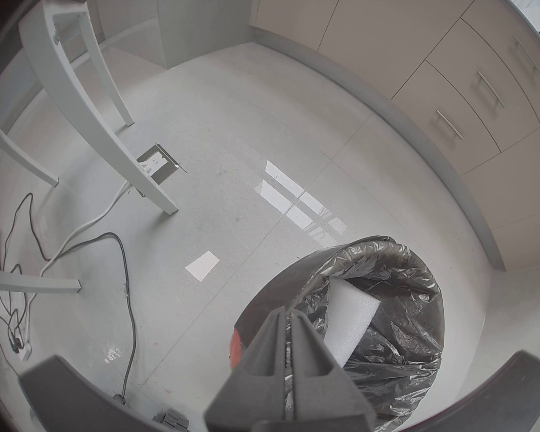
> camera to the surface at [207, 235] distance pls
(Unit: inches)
~14.0 inches
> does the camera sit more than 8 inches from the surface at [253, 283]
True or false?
True
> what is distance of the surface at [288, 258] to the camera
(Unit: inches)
~14.4 inches
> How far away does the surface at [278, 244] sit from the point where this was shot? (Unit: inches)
~14.6 inches
